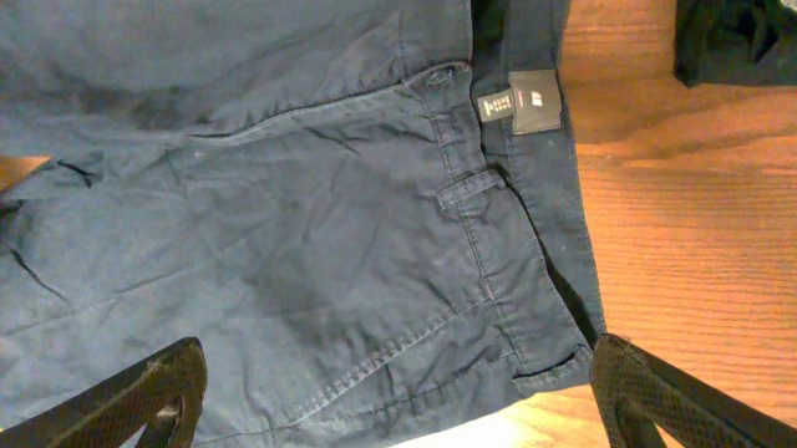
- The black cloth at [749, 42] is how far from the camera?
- 22.0 cm
